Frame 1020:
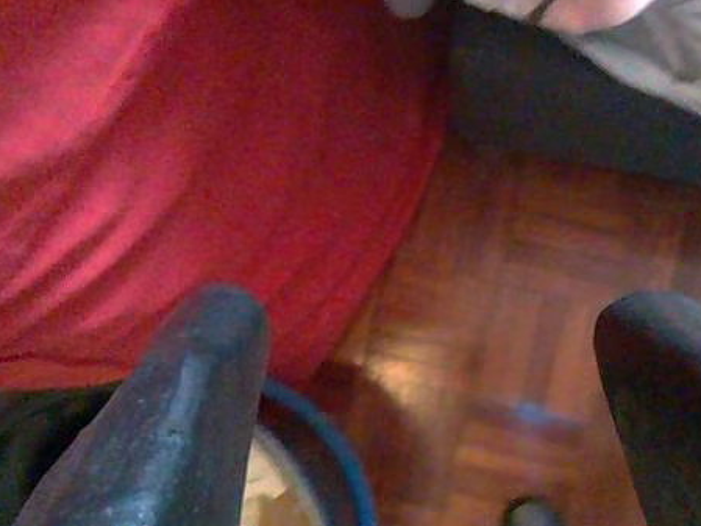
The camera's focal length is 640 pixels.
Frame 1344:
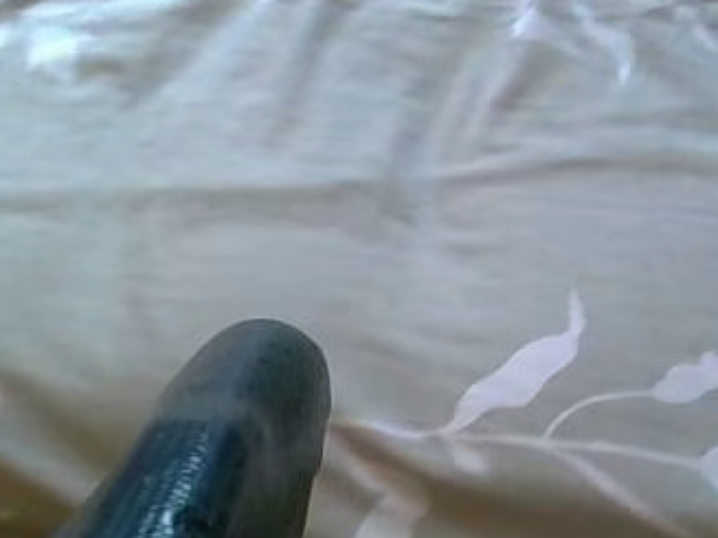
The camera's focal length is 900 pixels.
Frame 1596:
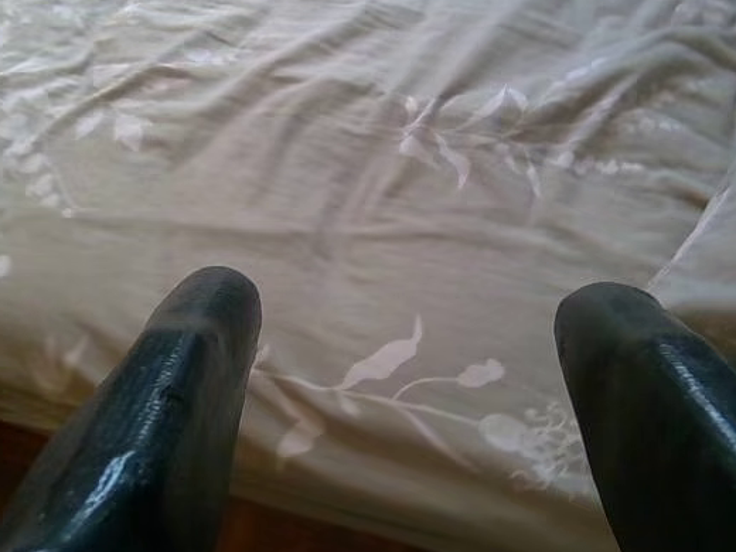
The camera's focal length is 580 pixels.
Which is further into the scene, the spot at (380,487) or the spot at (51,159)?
I think the spot at (51,159).
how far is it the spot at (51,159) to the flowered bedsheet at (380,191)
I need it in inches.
About 11.3 inches.
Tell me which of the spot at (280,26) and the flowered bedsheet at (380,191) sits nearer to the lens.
Going with the flowered bedsheet at (380,191).
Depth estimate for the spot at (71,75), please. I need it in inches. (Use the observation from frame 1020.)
About 9.9 inches.
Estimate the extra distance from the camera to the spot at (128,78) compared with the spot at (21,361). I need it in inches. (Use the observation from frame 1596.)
About 3.0 inches further away.
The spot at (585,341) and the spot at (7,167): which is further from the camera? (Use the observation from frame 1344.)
The spot at (7,167) is further away.
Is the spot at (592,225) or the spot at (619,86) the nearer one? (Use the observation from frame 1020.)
The spot at (619,86) is closest.
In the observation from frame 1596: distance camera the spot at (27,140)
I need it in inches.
Around 19.4 inches.
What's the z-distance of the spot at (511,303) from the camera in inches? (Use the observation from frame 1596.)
15.7 inches from the camera.
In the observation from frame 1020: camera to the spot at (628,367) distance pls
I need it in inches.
About 3.6 inches from the camera.
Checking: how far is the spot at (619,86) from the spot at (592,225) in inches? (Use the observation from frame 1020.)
11.0 inches
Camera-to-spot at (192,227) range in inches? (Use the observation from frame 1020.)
I'd say 13.9 inches.
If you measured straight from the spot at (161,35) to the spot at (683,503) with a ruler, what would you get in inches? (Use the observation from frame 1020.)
I get 10.6 inches.
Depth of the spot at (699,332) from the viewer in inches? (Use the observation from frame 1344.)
It's 12.8 inches away.
